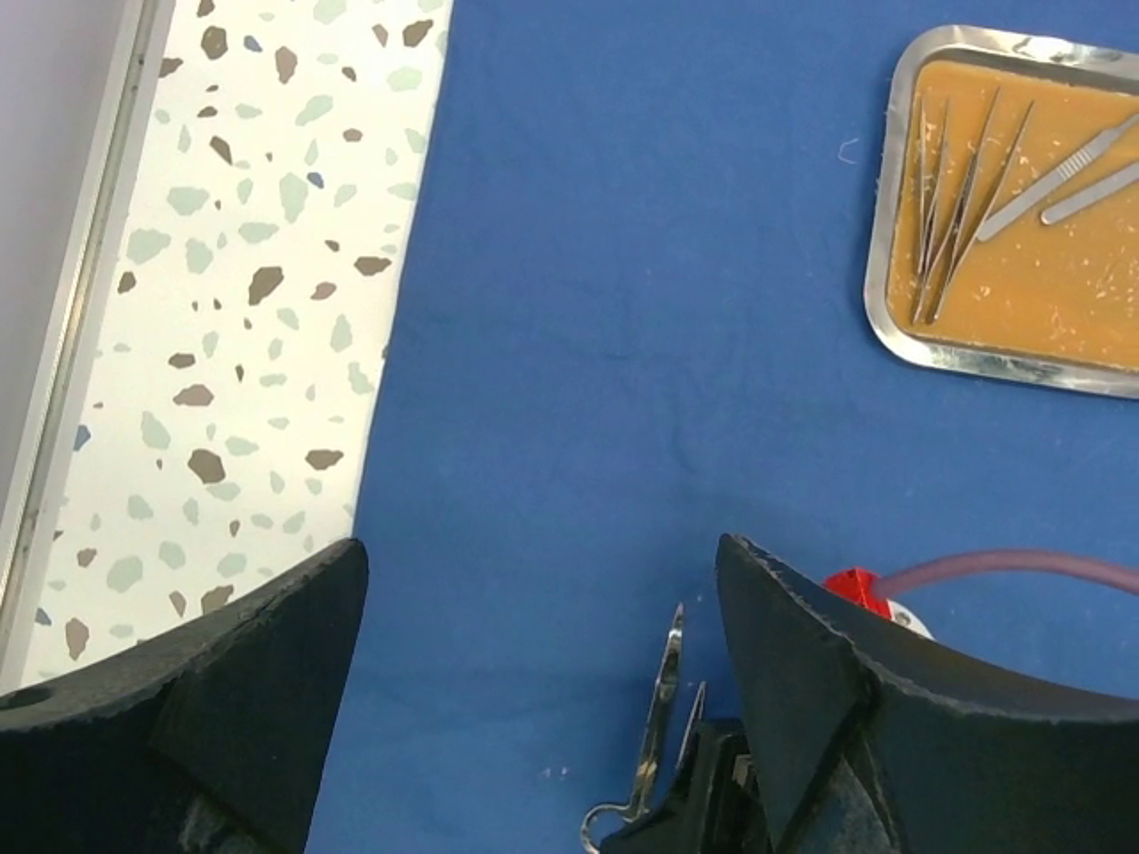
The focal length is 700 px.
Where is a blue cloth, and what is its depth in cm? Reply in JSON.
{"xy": [638, 365], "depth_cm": 37.2}
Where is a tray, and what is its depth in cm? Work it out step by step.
Location: (1029, 319)
Edge pixels: (996, 378), (1041, 38)
Size in pixels = sqrt((1041 - 996)**2 + (378 - 38)**2) = 343 px
Actual size ~ 19.0 cm
Depth = focal length * actual size / size in pixels = 700 * 19.0 / 343 = 38.8 cm
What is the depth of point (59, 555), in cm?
36.0
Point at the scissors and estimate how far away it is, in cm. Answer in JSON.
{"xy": [650, 757], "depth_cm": 35.9}
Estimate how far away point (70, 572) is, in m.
0.360
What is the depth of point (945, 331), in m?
0.375
